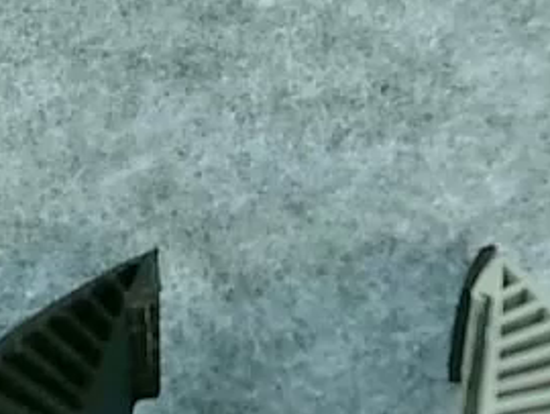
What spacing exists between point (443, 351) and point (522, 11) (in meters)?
0.047

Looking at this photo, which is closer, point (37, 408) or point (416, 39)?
point (37, 408)

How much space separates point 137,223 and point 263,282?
20 millimetres

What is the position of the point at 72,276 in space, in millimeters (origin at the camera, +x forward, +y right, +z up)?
(133, -30, -10)

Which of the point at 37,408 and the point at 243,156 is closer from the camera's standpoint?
the point at 37,408

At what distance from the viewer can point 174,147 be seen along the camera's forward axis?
13.1 centimetres

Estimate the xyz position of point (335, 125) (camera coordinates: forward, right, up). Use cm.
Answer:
(12.9, 0.8, 1.1)

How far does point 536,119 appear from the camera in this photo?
0.417 feet

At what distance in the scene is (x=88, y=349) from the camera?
4.04 inches

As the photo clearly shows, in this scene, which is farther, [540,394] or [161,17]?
[161,17]

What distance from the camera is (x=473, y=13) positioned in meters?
0.128

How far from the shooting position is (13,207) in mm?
134

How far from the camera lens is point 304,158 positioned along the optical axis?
13.0cm

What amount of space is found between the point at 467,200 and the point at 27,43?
0.067 metres

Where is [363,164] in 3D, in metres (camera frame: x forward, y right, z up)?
(0.129, 0.012, 0.006)

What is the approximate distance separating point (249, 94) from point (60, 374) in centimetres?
5.0

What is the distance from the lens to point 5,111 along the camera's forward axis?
133 mm

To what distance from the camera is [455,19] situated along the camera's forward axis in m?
0.128

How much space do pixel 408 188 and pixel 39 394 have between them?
0.195ft

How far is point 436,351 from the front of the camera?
0.422ft

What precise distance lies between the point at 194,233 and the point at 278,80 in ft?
0.081
